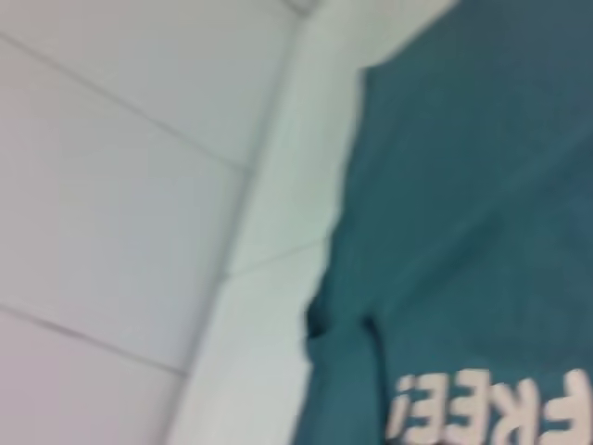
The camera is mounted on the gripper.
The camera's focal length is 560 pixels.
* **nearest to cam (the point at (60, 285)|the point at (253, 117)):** the point at (60, 285)
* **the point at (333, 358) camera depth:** 56.5 cm
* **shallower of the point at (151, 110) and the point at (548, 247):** the point at (548, 247)
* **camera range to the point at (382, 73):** 76.5 cm
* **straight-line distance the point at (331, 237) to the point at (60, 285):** 47.0 cm
